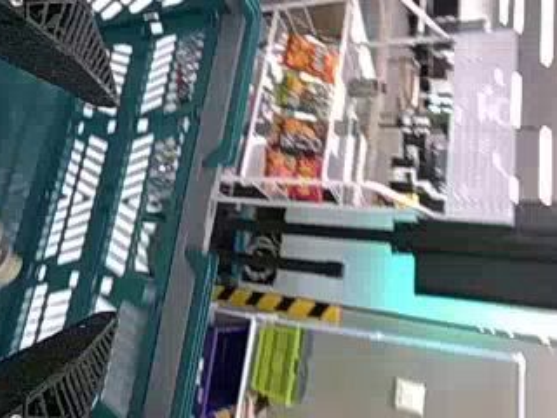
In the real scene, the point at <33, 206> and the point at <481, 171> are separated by 1.23 meters, point to point.
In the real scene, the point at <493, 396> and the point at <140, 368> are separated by 1.82 meters, point to point.
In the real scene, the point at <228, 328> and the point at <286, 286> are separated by 0.53 meters, point to point.
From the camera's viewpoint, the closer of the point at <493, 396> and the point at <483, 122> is the point at <483, 122>.
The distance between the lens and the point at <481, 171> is 1.22 meters.
